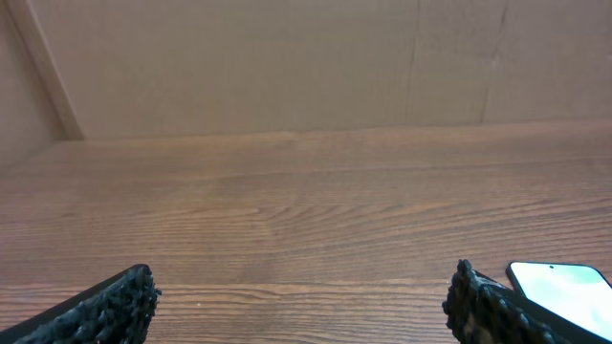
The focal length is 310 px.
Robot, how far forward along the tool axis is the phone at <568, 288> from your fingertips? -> Around 12.5 centimetres to go.
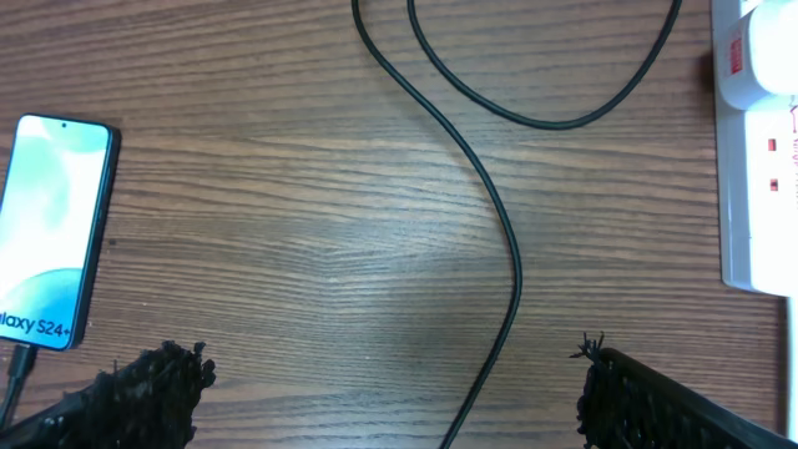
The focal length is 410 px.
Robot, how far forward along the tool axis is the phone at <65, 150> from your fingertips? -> Around 20.1 centimetres to go.
